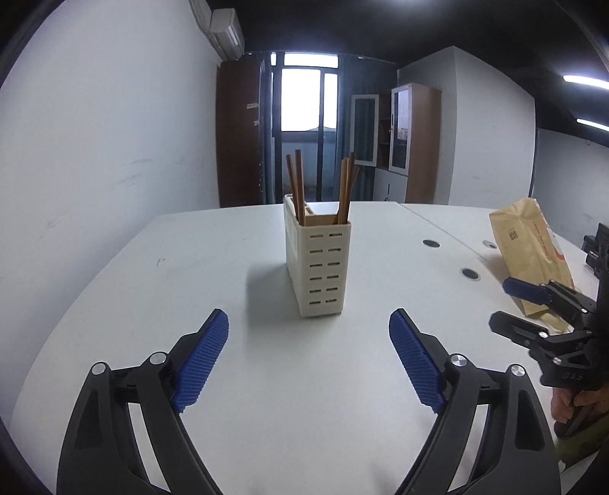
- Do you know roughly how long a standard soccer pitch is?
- A standard soccer pitch is about 105 metres long.
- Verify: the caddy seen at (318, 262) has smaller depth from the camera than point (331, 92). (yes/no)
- yes
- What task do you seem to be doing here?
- It looks like I'm handling the sticks and their holder on the table, perhaps taking sticks out or putting them in, though one photo can't confirm which.
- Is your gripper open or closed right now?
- My gripper is open, with its two fingers spread wide apart.
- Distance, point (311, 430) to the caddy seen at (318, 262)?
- 0.23 m
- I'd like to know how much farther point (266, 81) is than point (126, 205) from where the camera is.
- 1.83 m
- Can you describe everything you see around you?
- I'm looking across a large white table with a pale slotted holder containing brown sticks, and a brown paper bag off to the right. Another black gripper with blue pads reaches in from the right, with a hand near it. Behind the table there are white walls, a bright window, a dark door and a wooden cabinet with glass doors.
